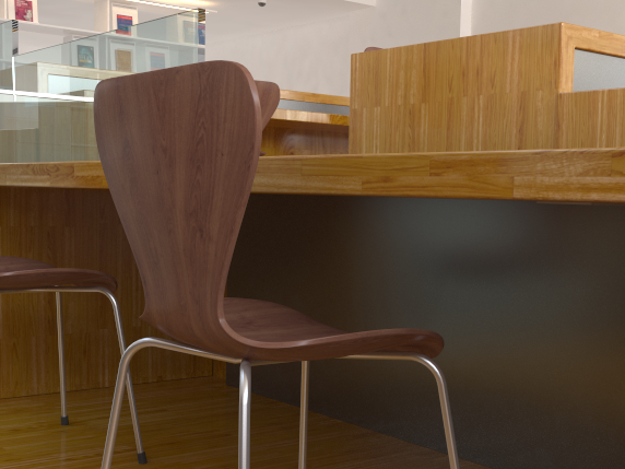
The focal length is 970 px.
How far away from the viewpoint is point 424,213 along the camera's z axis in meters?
2.14

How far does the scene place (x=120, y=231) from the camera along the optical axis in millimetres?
2789

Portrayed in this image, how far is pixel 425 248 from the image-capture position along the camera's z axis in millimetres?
2139

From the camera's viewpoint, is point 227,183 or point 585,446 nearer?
point 227,183

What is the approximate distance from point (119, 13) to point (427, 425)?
765 centimetres

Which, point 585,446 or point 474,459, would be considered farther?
point 474,459

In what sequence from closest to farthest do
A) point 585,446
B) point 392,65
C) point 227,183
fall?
1. point 227,183
2. point 585,446
3. point 392,65

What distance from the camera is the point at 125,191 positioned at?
1237mm

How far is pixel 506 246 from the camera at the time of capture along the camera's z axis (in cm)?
194

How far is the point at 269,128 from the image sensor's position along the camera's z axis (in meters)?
5.06

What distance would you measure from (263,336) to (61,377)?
3.76ft

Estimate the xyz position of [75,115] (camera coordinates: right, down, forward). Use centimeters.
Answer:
(-65, -33, 280)

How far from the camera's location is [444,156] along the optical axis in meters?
1.04

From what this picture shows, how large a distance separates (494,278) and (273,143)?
3210 millimetres

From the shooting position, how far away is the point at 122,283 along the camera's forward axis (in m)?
2.80

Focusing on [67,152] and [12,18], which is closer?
[67,152]

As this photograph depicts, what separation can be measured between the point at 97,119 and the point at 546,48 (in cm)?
121

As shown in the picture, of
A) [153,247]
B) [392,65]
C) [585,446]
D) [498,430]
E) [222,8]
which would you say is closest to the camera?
[153,247]

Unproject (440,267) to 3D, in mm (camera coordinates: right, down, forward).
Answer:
(280, 71, 2099)

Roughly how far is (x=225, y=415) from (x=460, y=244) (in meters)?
0.79

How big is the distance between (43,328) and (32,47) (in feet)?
35.6

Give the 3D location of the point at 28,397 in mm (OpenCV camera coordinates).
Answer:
(-752, 436, 2642)

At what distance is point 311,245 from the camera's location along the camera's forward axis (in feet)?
8.18
